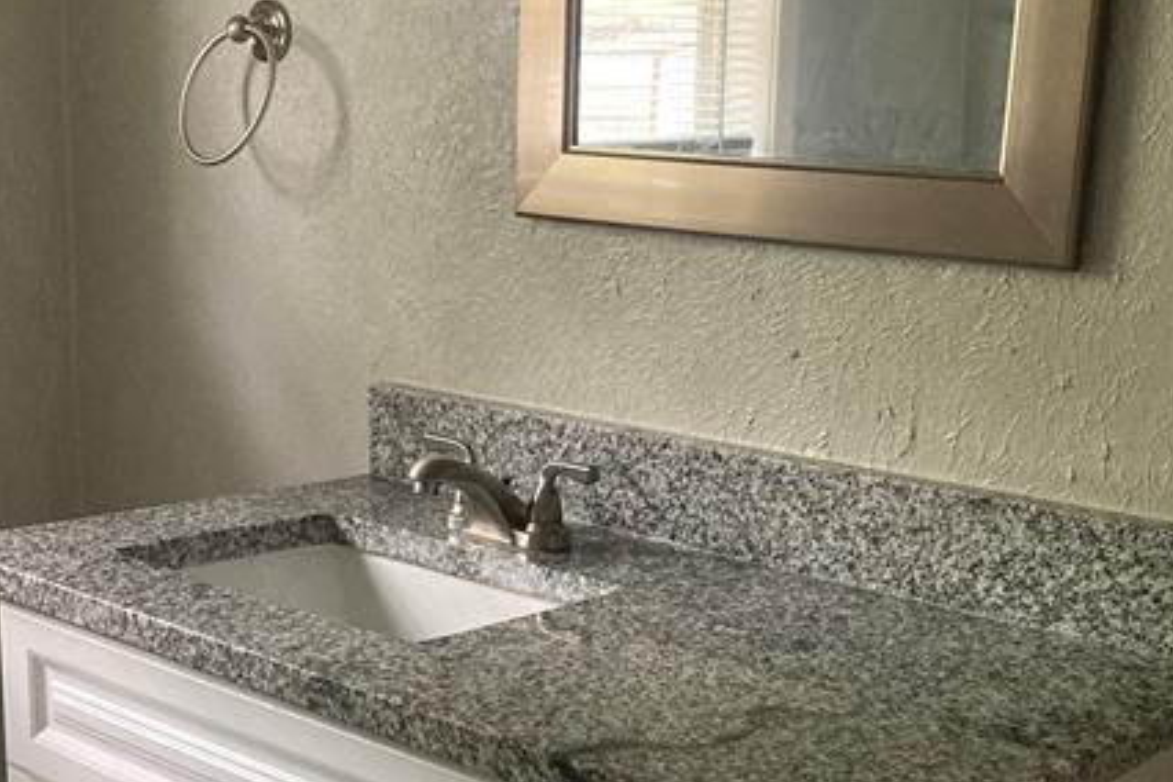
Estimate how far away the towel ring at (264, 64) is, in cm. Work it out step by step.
Endpoints: (263, 0), (202, 168)
True size ~ 20.6 cm
Size in pixels = sqrt((263 - 202)**2 + (168 - 0)**2) = 179 px
Focal length ~ 1850 px
Depth = focal length * true size / size in pixels = 1850 * 20.6 / 179 = 212.9 cm
